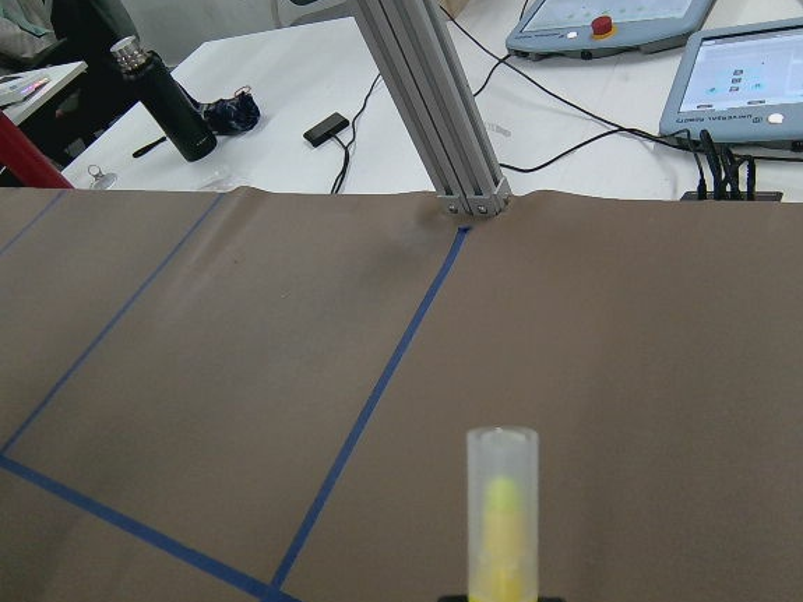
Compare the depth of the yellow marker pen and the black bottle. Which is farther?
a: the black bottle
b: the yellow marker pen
a: the black bottle
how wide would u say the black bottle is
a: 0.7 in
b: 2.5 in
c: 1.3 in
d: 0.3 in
b: 2.5 in
